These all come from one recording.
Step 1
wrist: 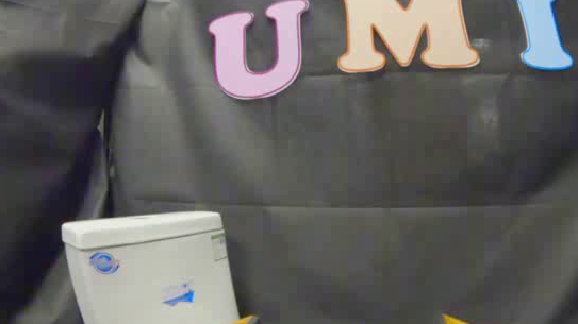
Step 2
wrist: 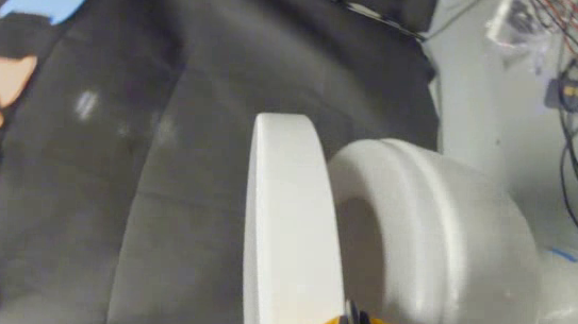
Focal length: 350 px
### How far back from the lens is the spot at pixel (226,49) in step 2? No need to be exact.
Around 86 centimetres.

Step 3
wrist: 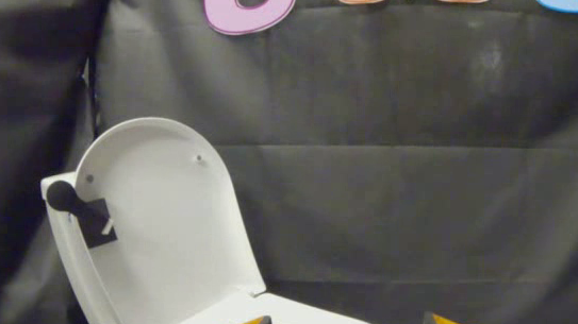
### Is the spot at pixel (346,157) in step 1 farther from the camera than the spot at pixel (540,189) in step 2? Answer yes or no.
Yes.

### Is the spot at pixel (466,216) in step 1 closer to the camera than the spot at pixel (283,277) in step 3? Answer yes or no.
Yes.

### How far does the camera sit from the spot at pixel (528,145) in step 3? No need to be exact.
Around 65 centimetres.

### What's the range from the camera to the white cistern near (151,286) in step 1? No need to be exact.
Around 55 centimetres.

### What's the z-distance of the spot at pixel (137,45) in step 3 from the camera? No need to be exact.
Around 89 centimetres.

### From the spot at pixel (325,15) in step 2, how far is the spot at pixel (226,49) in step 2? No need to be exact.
Around 35 centimetres.

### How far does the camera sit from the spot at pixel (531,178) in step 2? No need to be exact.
Around 41 centimetres.

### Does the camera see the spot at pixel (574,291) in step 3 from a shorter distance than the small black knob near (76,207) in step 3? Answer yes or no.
No.

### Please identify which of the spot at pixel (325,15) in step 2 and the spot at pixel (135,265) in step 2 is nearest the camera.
The spot at pixel (135,265) in step 2.

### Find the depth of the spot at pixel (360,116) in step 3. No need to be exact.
Around 76 centimetres.

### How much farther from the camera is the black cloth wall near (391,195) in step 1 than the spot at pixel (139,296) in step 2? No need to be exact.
17 centimetres.

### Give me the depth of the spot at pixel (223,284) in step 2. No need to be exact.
Around 68 centimetres.

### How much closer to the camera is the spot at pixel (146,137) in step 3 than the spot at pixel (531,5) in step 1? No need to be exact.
13 centimetres.

